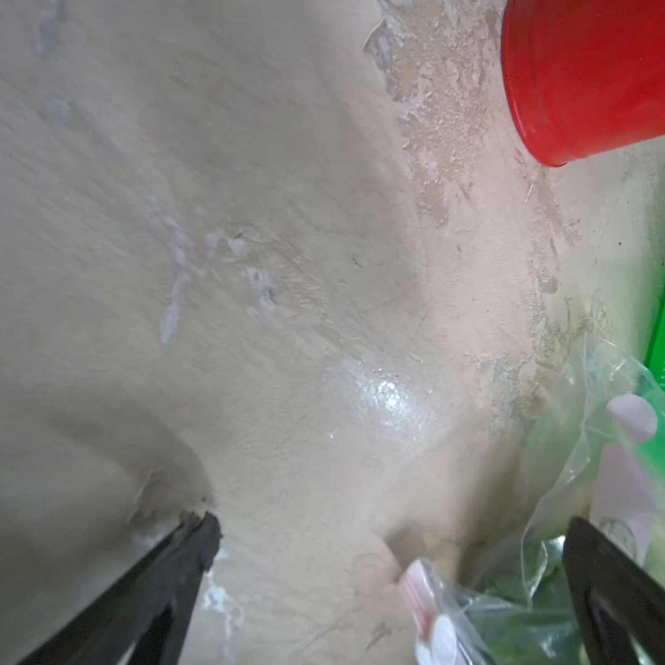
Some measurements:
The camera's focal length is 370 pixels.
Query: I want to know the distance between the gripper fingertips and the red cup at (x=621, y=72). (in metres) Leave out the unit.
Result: 0.189
